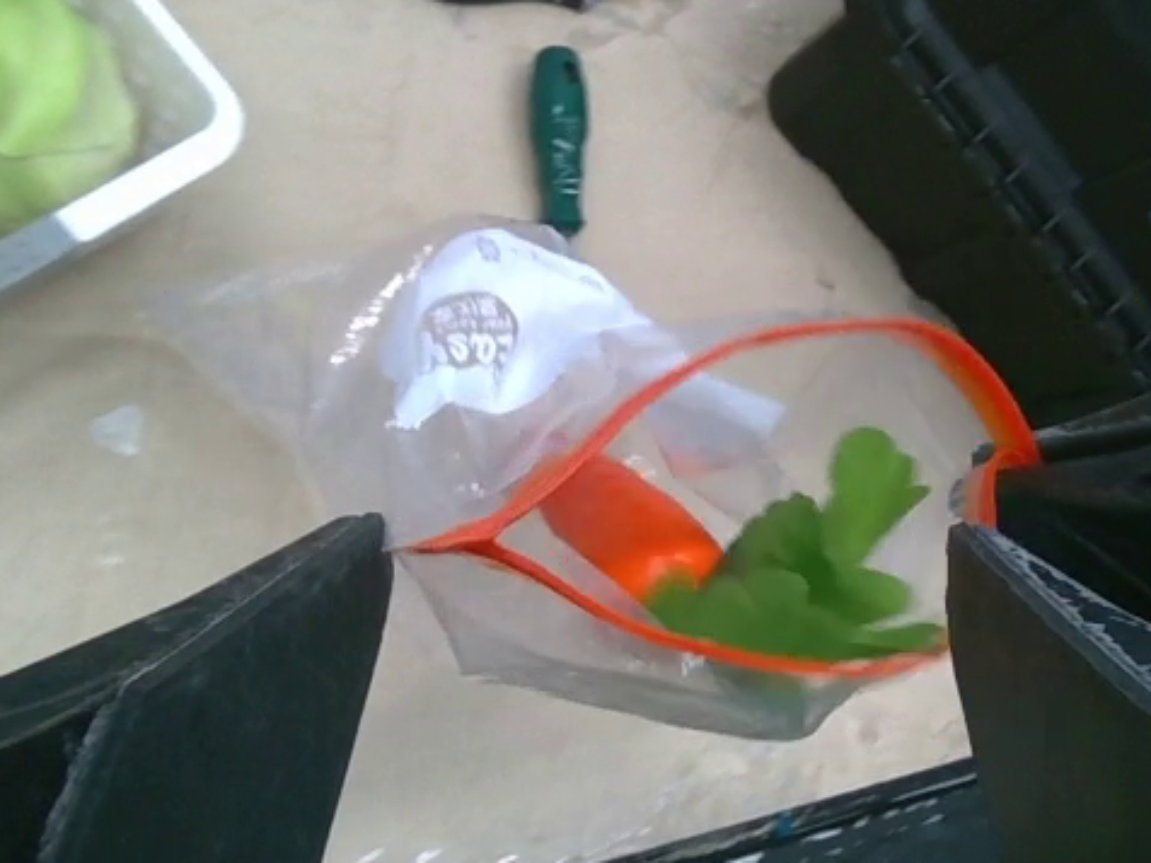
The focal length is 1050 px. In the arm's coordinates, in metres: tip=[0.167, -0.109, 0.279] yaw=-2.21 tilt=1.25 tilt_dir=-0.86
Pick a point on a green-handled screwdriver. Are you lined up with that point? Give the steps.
Green-handled screwdriver: pixel (557, 66)
Going straight down, the gripper lands at: (255, 652)
Offset right in the image ≈ 0.084 m
Offset up in the image ≈ 0.257 m
Image right, in the arm's axes = (cos(yaw), sin(yaw)) = (cos(-2.21), sin(-2.21)) = (-0.597, -0.803)
Image up, in the arm's axes = (-sin(yaw), cos(yaw)) = (0.803, -0.597)
Move = offset right · image right + offset up · image up = 0.084 · (-0.597, -0.803) + 0.257 · (0.803, -0.597) = (0.156, -0.221) m
Target = tip + move = (0.167, -0.109) + (0.156, -0.221) = (0.323, -0.330) m
Length of the move = √(0.156² + (-0.221)²) = 0.271 m
Lined up (within 0.02 m)? 0.271 ≥ 0.02, so no
